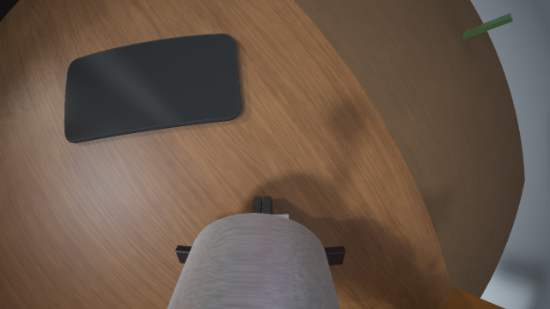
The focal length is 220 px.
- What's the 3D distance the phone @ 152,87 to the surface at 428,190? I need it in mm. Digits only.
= 1701
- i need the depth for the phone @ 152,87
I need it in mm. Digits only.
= 147
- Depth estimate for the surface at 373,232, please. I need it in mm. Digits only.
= 213
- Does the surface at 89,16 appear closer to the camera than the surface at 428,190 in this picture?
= yes
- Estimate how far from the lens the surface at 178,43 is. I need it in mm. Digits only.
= 152
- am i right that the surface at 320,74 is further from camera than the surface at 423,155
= no
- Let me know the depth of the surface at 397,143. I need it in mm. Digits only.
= 1207
